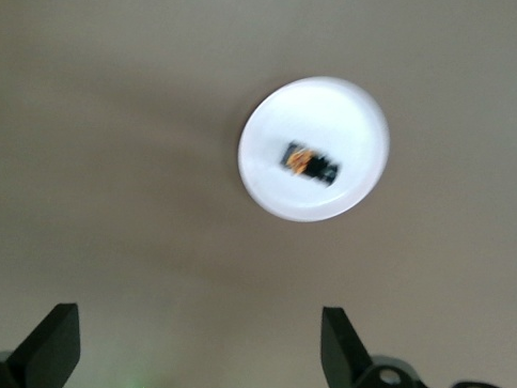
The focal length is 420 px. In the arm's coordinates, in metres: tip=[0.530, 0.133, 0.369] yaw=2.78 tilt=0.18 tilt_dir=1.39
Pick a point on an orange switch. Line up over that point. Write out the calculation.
Orange switch: at (311, 166)
Going straight down, the gripper lands at: (208, 127)
Gap right in the image ≈ 0.129 m
Gap up in the image ≈ -0.052 m
Image right, in the arm's axes = (cos(yaw), sin(yaw)) = (cos(2.78), sin(2.78)) = (-0.935, 0.354)
Image up, in the arm's axes = (-sin(yaw), cos(yaw)) = (-0.354, -0.935)
Move = gap right × image right + gap up × image up = 0.129 × (-0.935, 0.354) + (-0.052) × (-0.354, -0.935) = (-0.102, 0.094) m
Goal = tip + move = (0.530, 0.133) + (-0.102, 0.094) = (0.428, 0.227) m
Length of the move = √((-0.102)² + 0.094²) = 0.139 m
Lined up before moving (within 0.02 m)? 0.139 ≥ 0.02, so no
